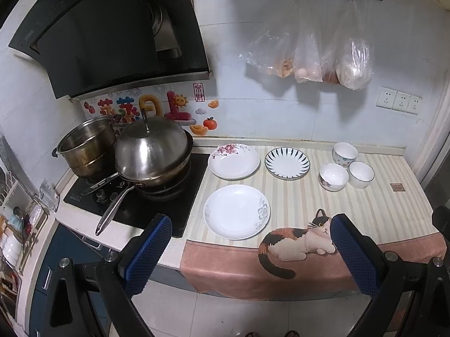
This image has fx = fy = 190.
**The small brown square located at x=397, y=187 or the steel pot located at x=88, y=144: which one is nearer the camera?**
the steel pot

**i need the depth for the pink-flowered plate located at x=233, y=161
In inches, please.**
31.6 in

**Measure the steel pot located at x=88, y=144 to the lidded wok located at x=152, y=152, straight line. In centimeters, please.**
33.5 cm

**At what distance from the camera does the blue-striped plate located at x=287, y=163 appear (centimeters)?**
78.3 cm

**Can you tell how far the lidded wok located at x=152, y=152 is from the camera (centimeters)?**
53.5 cm

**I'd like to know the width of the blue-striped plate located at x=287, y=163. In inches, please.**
7.3 in

